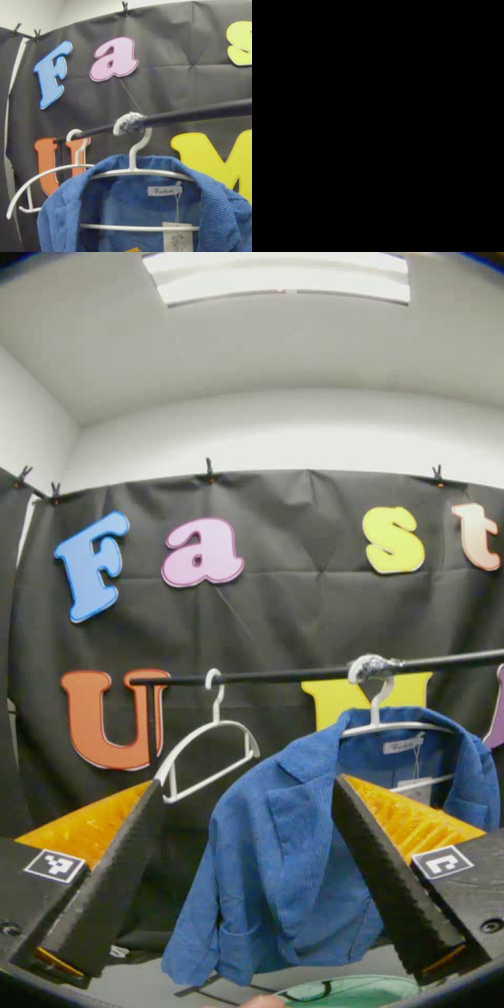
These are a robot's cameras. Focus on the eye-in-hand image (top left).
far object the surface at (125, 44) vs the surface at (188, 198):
the surface at (125, 44)
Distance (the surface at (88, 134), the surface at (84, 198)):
0.165 m
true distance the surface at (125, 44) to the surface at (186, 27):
0.260 m
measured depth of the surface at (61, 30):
1.044 m
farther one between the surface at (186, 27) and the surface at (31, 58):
the surface at (31, 58)
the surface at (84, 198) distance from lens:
0.312 m
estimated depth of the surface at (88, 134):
0.443 m
